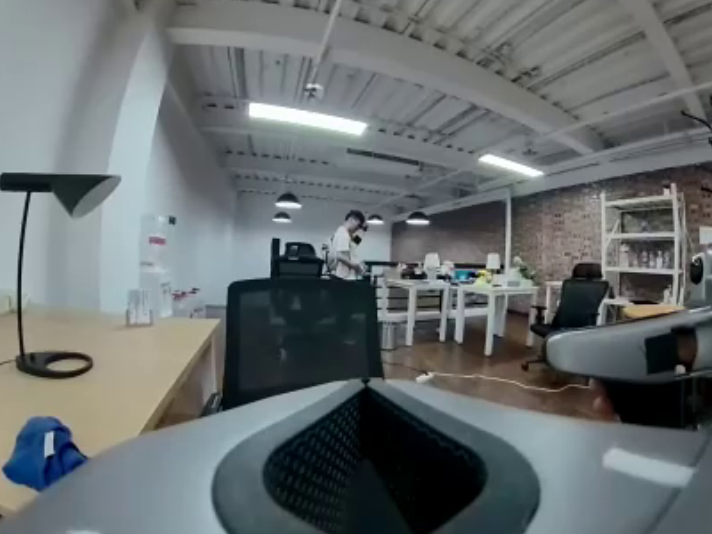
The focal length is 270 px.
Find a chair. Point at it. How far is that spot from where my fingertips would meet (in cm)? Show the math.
Where the fingertips would meet: at (378, 379), depth ~ 11.0 cm
Chair: at (301, 340), depth ~ 80.3 cm
Forward = object depth - fingertip depth = 80.3 - 11.0 = 69.3 cm
Right of the fingertips ~ -19.0 cm
Down from the fingertips ~ 21.2 cm
Total distance = sqrt(forward**2 + right**2 + down**2) = sqrt(69.3**2 + (-19.0)**2 + 21.2**2) = 74.9 cm
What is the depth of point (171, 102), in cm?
235.1
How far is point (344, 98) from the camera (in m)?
3.195
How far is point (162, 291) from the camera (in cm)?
204.0
